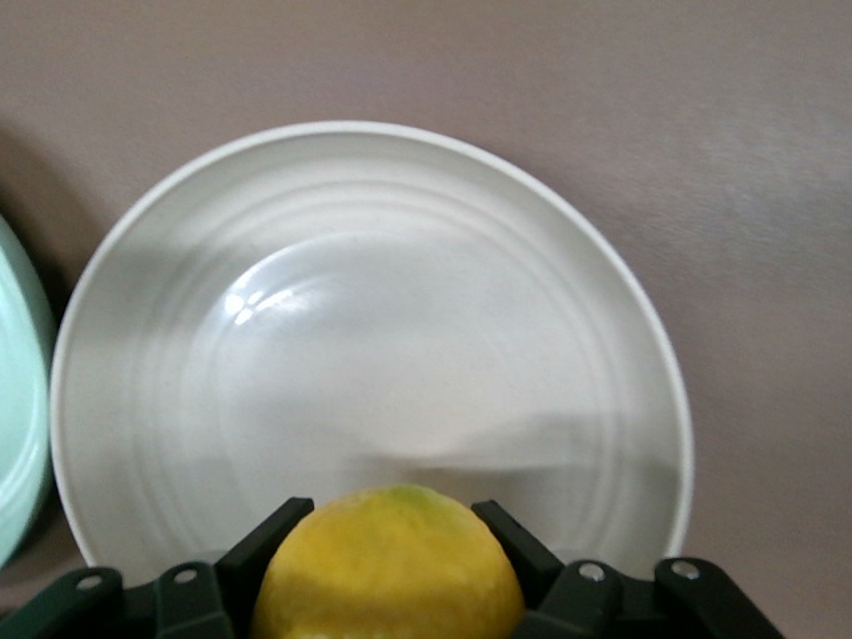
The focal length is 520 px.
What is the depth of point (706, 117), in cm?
15.4
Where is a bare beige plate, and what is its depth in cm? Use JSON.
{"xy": [373, 333], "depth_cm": 17.1}
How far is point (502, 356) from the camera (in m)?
0.166
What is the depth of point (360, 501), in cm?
11.9
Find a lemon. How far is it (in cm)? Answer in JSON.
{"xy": [386, 573], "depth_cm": 10.1}
